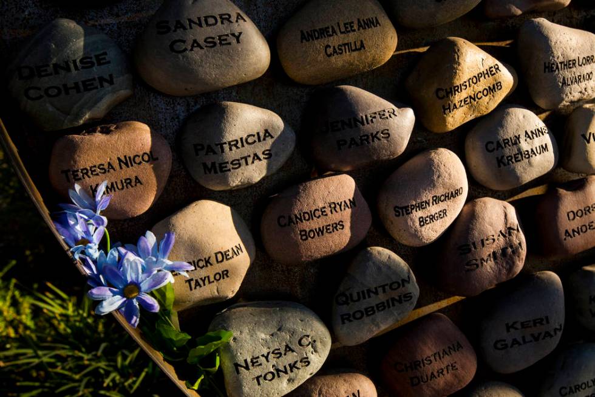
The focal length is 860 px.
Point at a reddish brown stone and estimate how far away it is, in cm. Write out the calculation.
Position in the image: (315, 219)
Opposite edges: (263, 239), (365, 201)
Apparent size = sqrt((365 - 263)^2 + (239 - 201)^2) = 109 px
Physical size: about 11.5 cm
Depth = focal length * physical size / apparent size = 860 * 11.5 / 109 = 90.7 cm
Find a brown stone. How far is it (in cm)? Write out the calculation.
Position in the image: (113, 165)
Opposite edges: (50, 159), (169, 170)
Apparent size = sqrt((169 - 50)^2 + (170 - 159)^2) = 120 px
Physical size: about 11.5 cm
Depth = focal length * physical size / apparent size = 860 * 11.5 / 120 = 82.4 cm
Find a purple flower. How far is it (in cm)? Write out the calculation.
Position in the image: (129, 290)
Opposite edges: (95, 307), (168, 272)
Apparent size = sqrt((168 - 95)^2 + (307 - 272)^2) = 81 px
Physical size: about 7.5 cm
Depth = focal length * physical size / apparent size = 860 * 7.5 / 81 = 79.6 cm
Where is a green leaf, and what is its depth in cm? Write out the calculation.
Position in the image: (208, 345)
Opposite edges: (186, 360), (228, 331)
Apparent size = sqrt((228 - 186)^2 + (360 - 331)^2) = 51 px
Physical size: about 5.1 cm
Depth = focal length * physical size / apparent size = 860 * 5.1 / 51 = 86.0 cm
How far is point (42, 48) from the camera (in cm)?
78.5
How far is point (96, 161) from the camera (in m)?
0.817
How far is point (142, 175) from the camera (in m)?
0.836
